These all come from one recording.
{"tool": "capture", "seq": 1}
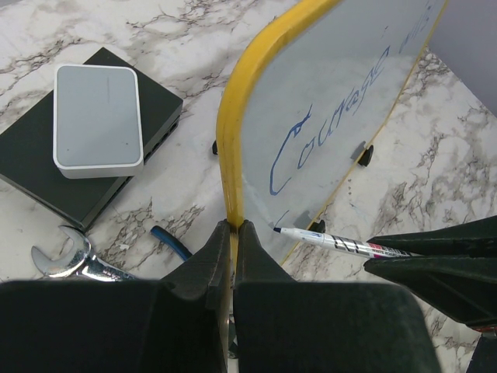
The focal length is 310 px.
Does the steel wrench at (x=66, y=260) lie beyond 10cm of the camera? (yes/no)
yes
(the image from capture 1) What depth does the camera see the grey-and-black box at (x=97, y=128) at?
26.4cm
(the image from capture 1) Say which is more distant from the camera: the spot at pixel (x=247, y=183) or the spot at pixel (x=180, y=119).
the spot at pixel (x=180, y=119)
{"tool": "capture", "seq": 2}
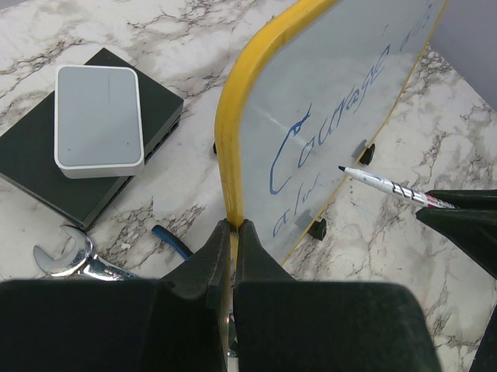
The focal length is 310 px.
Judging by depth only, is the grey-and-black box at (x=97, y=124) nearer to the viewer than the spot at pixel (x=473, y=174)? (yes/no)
yes
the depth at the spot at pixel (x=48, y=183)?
25.9cm
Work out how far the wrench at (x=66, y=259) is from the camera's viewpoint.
28.2cm
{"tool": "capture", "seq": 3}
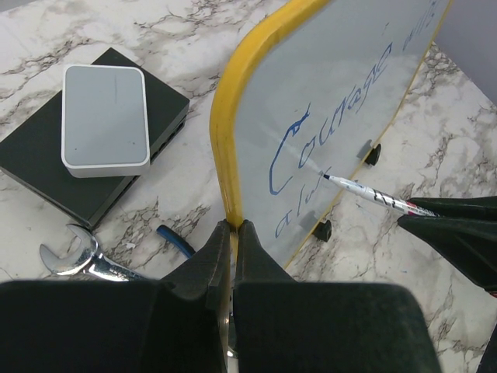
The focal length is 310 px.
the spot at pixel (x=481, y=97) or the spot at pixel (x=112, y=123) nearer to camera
the spot at pixel (x=112, y=123)
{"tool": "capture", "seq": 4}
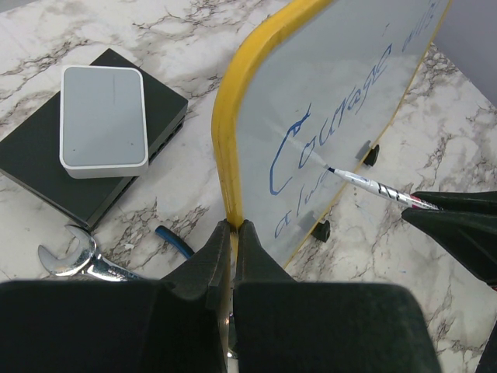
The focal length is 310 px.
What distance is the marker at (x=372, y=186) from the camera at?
23.9cm
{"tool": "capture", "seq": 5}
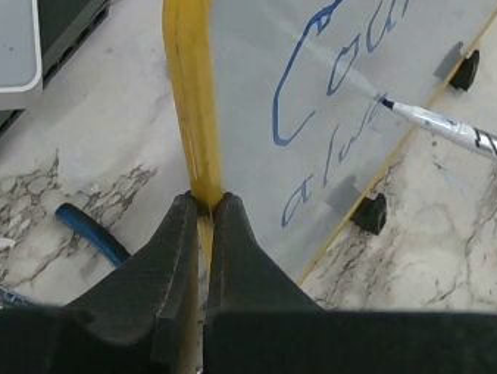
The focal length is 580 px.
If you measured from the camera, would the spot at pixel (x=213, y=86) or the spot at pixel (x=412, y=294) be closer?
the spot at pixel (x=213, y=86)
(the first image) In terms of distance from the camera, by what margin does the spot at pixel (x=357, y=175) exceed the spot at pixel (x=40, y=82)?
9.6cm
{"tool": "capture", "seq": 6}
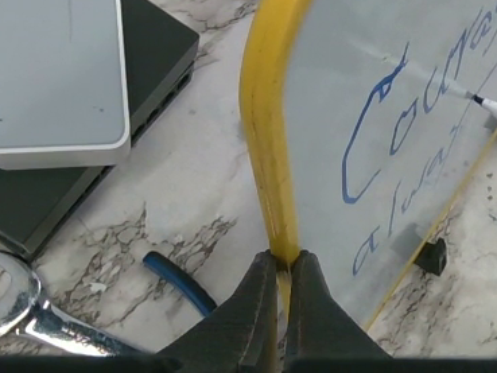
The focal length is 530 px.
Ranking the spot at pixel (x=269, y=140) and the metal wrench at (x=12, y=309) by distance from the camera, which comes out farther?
the metal wrench at (x=12, y=309)
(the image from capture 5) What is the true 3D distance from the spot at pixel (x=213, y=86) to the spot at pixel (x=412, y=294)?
30.2cm
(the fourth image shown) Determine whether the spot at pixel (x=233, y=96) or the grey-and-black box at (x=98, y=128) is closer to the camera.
the spot at pixel (x=233, y=96)
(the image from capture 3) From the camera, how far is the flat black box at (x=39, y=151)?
26.4cm
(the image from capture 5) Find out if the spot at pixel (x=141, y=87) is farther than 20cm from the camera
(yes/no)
yes
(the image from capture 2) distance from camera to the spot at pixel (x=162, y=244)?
31.6cm
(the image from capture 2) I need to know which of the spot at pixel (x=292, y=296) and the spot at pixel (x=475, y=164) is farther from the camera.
the spot at pixel (x=475, y=164)
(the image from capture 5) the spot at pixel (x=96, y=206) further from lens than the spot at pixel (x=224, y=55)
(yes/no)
yes
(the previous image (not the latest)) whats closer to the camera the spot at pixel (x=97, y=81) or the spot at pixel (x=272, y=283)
the spot at pixel (x=272, y=283)
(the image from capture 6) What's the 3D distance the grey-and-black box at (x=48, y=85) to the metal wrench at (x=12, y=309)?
12.5cm
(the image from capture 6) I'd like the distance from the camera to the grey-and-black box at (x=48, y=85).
27.9cm
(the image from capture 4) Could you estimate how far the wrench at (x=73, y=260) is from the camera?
28.4cm
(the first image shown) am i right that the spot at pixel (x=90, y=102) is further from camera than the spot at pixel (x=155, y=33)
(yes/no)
no
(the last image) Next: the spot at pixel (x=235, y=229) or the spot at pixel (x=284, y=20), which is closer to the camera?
the spot at pixel (x=284, y=20)
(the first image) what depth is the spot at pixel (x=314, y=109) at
14.3cm
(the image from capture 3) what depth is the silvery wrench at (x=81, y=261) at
28.6cm
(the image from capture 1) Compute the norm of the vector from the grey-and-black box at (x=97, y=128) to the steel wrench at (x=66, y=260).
12.7cm
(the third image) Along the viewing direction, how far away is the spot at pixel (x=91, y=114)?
26.7cm
